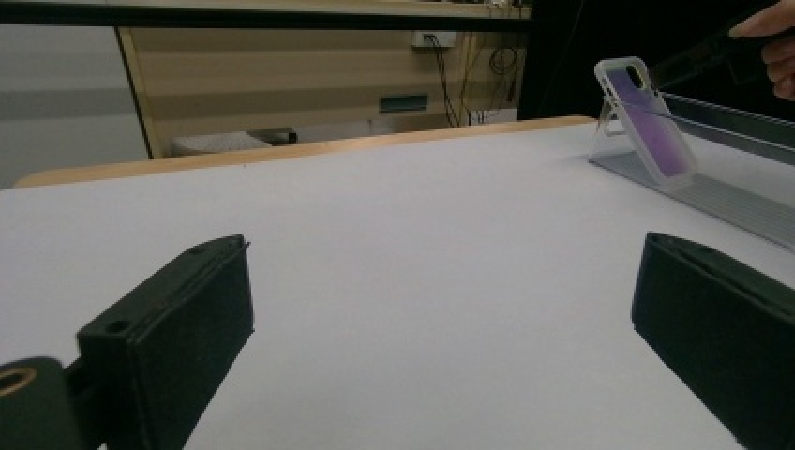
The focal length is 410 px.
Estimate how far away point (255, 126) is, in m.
1.396
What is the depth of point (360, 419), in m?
0.173
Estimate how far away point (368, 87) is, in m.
1.508
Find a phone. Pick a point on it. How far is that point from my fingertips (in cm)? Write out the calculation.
Where the fingertips would meet: pixel (432, 252), depth ≈ 11.4 cm
Phone: pixel (636, 100), depth ≈ 43.1 cm
Forward = object depth − fingertip depth = 43.1 − 11.4 = 31.7 cm
Right of the fingertips ≈ 24.5 cm
Down from the fingertips ≈ -14.1 cm
Straight-line distance = √(forward² + right² + down²) = √(31.7² + 24.5² + (-14.1)²) = 42.5 cm
